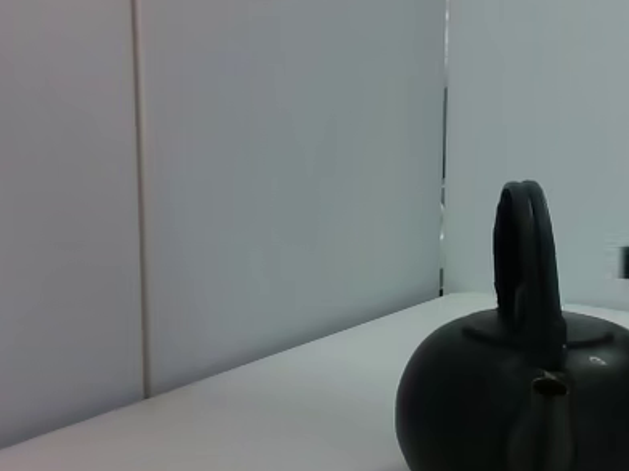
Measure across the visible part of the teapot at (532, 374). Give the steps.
Real span ≈ 11.4 cm
Endpoints: (407, 462), (608, 322)
Span in pixels = sqrt((608 - 407)^2 + (462 - 322)^2) = 245 px
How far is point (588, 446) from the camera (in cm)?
40.2
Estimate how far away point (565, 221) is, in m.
0.925
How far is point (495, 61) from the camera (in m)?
0.930
